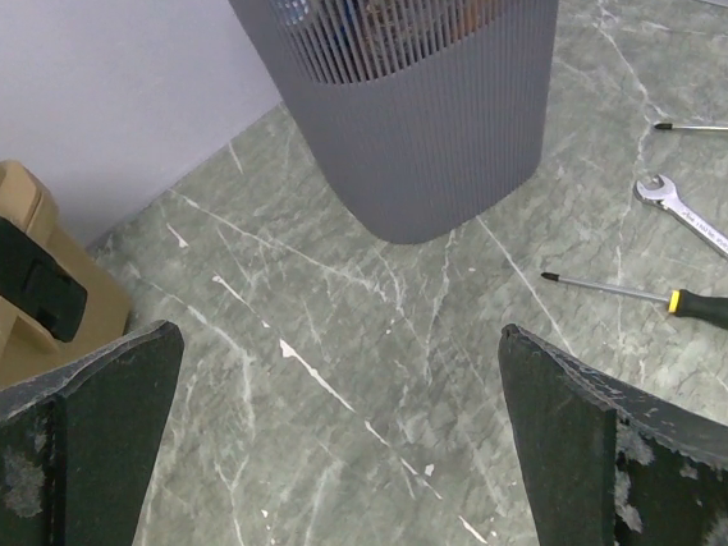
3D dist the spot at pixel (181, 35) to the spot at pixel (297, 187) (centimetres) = 20.3
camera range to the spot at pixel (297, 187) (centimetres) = 60.6
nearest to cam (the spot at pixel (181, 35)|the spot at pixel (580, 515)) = spot at pixel (580, 515)
